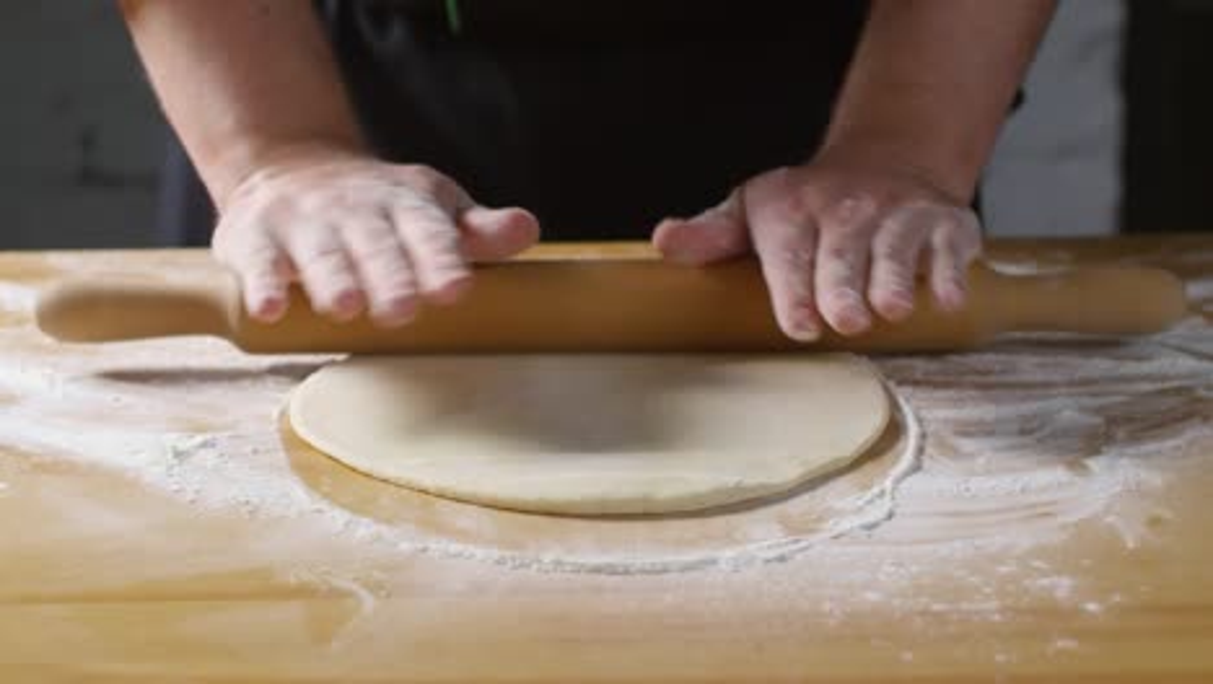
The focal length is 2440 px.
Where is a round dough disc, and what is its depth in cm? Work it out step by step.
Position in the image: (597, 428)
Endpoints: (291, 423), (887, 418)
Size in pixels = √((887 - 291)² + (423 - 418)²) = 596 px
Physical size ≈ 21.7 cm
Distance = focal length × physical size / size in pixels = 2440 × 21.7 / 596 = 88.8 cm
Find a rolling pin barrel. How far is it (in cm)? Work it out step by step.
Position in the image: (628, 314)
Endpoints: (37, 314), (1180, 307)
Size in pixels = √((1180 - 37)² + (314 - 307)²) = 1143 px
Physical size ≈ 44.3 cm
Distance = focal length × physical size / size in pixels = 2440 × 44.3 / 1143 = 94.6 cm
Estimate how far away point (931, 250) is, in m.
0.942
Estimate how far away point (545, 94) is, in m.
1.118
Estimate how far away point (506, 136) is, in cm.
112.7
